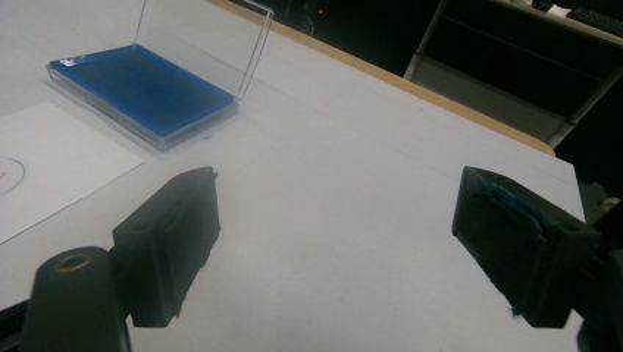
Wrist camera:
How distant is the surface at <319, 266> from the surface at <266, 189>? Give it in millimetres.
Answer: roughly 71 millimeters
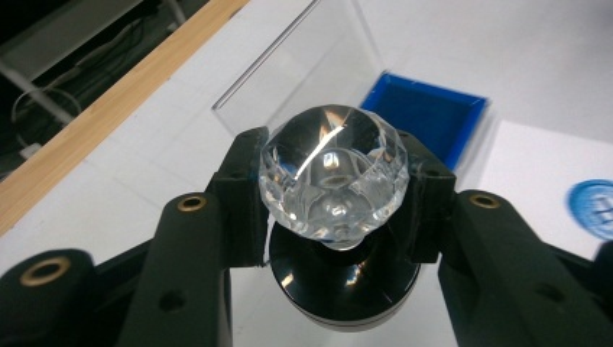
How distant is the surface at <433, 313> from the surface at <550, 74>? Give it in millimetres.
Answer: roughly 216 millimeters
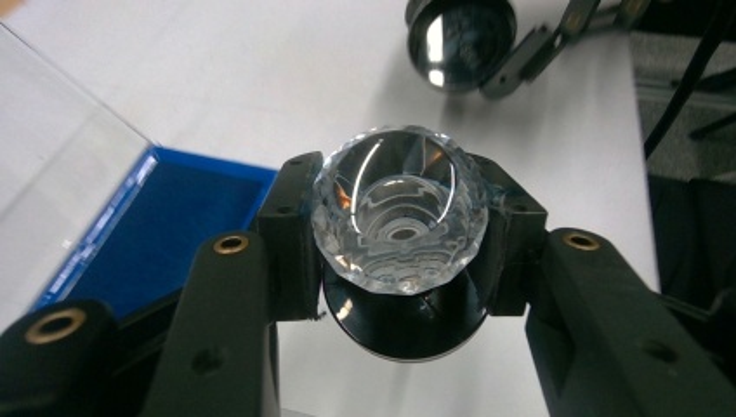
How distant is the surface at <643, 388> from the surface at <596, 303>? Give it in millimetres.
Answer: roughly 16 millimeters
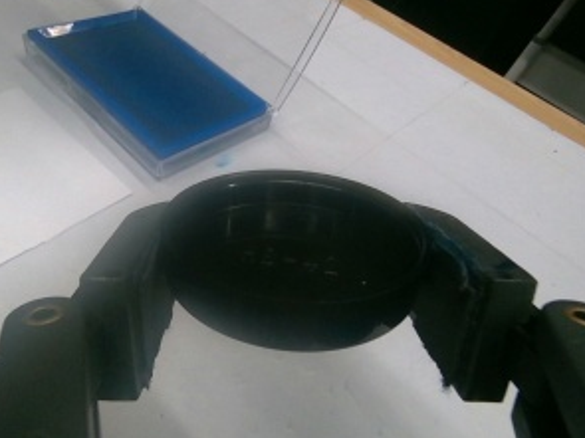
How distant is the surface at <16, 6> from the surface at <516, 298>? Give it in millimetres.
Answer: roughly 354 millimeters
